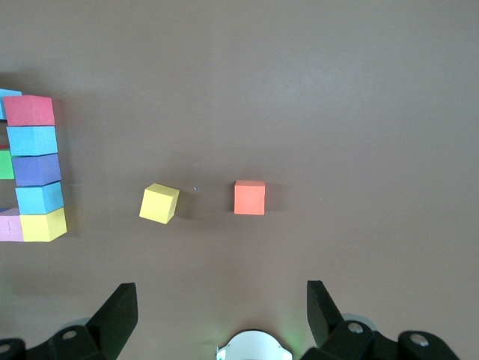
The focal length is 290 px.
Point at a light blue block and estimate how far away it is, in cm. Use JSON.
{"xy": [16, 93], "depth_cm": 59.3}
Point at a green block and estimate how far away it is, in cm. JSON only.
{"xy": [5, 157], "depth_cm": 60.6}
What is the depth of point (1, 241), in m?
0.712
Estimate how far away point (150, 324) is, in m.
0.734
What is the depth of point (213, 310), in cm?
71.5
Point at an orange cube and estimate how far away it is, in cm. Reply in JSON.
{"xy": [248, 191], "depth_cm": 59.2}
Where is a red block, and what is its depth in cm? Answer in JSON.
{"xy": [27, 110], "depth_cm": 57.9}
